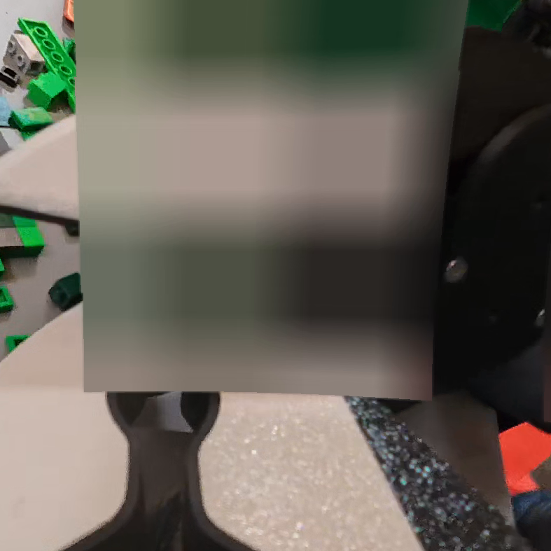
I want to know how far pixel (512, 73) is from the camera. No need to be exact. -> The depth is 13 cm.
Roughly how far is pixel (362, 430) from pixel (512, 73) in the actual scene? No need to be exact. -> I get 8 cm.
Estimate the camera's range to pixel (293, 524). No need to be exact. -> 7 cm or so.
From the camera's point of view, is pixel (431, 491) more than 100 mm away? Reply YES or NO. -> NO
